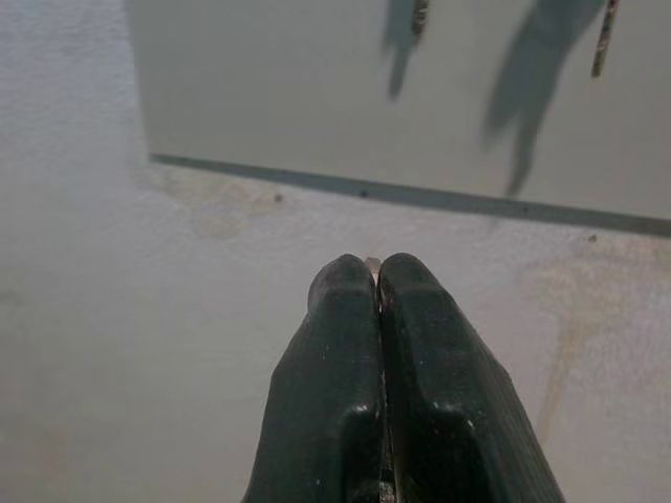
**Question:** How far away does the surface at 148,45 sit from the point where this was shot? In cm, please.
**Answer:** 24.6 centimeters

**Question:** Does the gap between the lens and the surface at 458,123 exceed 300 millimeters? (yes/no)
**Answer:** no

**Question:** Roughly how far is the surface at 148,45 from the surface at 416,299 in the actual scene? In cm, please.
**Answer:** 24.4 centimeters

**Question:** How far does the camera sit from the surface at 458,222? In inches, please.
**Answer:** 9.1 inches

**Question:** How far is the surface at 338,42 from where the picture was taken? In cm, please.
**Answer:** 20.9 centimeters

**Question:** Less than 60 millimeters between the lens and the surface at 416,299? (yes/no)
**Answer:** no

